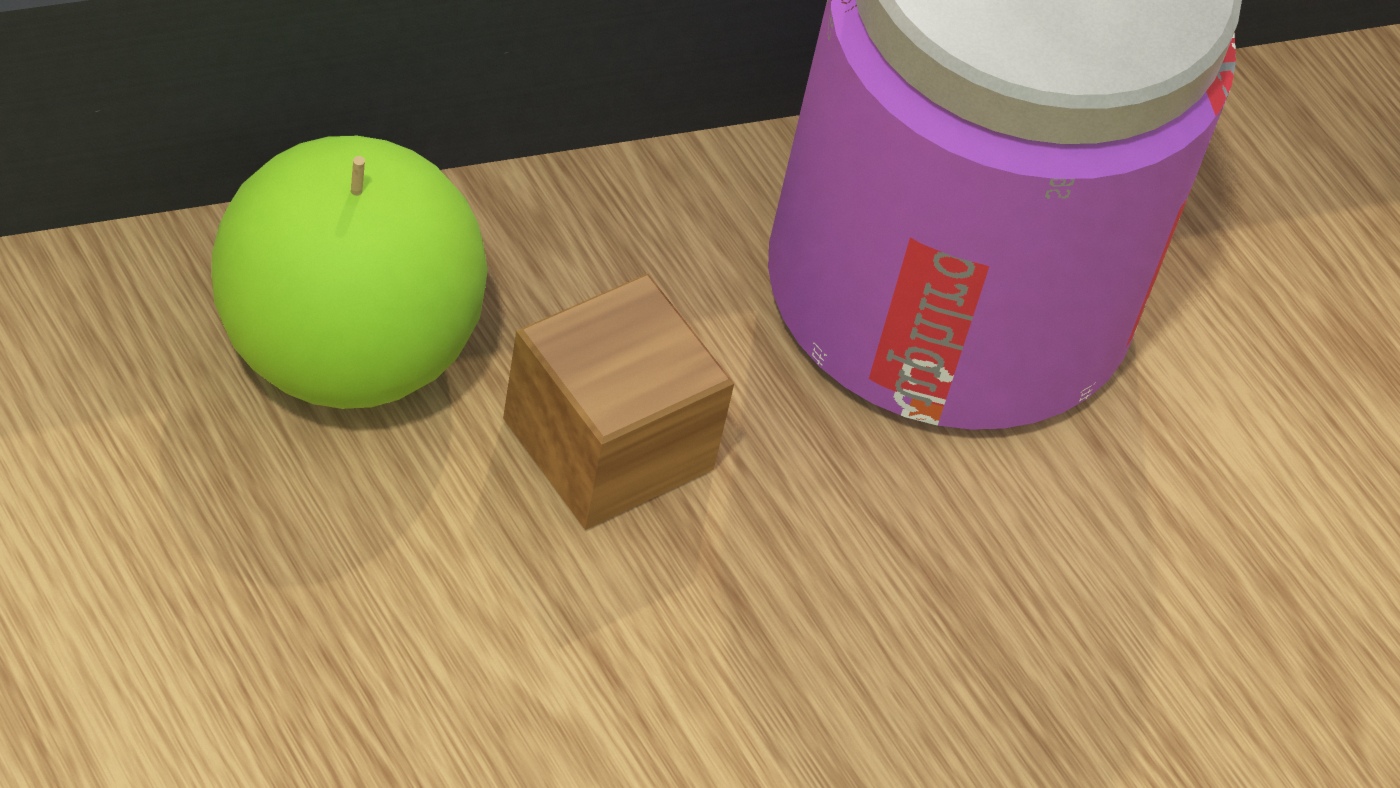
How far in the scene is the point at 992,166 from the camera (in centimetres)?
69.8

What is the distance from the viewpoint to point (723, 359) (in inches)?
30.69

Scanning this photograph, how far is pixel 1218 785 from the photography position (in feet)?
2.390

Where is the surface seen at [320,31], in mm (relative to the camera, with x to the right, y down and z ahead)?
(-84, -80, 749)

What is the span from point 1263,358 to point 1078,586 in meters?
0.085

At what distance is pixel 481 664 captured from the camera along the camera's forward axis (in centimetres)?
72.1

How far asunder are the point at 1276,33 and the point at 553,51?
19.9 cm

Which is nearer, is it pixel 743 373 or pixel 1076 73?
pixel 1076 73

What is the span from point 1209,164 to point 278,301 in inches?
9.81

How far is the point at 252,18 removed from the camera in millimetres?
739

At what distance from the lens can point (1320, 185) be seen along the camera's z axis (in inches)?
32.97

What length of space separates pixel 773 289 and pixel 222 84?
135mm

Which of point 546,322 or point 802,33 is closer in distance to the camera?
point 546,322

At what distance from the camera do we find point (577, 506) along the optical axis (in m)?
0.743

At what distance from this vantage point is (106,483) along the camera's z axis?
0.736 meters

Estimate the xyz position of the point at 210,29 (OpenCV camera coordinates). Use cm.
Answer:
(-10.7, -8.0, 73.8)

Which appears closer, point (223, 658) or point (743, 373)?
point (223, 658)
